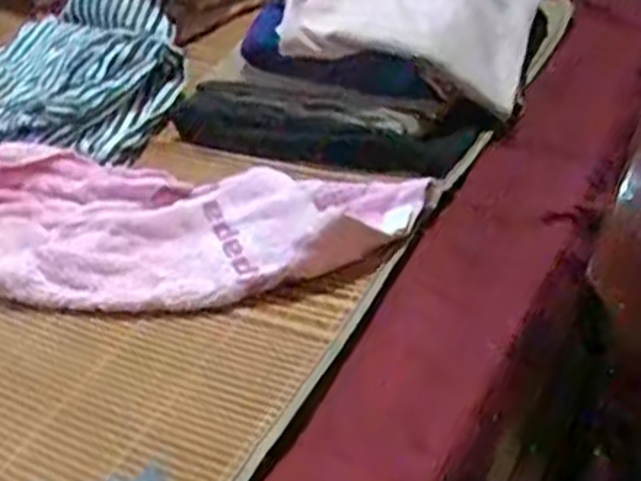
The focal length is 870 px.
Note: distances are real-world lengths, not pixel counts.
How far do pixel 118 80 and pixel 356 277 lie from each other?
0.374 m

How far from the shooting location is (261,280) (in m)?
0.643

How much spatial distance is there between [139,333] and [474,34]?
41.3cm

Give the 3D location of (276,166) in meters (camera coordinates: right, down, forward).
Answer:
(-0.039, -0.065, 0.765)

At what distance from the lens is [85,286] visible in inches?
26.44

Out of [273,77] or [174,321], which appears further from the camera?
[273,77]

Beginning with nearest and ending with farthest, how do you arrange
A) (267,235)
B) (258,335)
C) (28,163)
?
(258,335)
(267,235)
(28,163)

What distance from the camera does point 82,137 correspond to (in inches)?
32.46

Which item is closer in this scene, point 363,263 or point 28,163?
point 363,263

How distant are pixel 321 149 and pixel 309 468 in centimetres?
33.5

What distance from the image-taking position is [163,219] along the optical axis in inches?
28.37

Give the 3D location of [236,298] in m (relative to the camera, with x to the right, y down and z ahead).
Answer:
(-0.063, 0.043, 0.647)

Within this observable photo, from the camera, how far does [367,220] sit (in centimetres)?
67.1

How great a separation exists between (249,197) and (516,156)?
10.28 inches

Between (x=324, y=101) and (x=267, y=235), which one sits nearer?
(x=267, y=235)

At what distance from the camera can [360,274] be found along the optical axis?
0.632 m

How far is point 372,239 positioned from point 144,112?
12.99 inches

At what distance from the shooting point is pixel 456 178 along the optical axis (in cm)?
72.5

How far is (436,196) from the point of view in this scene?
2.297ft

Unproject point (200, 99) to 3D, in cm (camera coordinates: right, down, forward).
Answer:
(-11.6, -13.6, 83.4)

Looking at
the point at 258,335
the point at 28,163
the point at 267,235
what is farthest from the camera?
the point at 28,163

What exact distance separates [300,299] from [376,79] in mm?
235

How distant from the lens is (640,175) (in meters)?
0.584
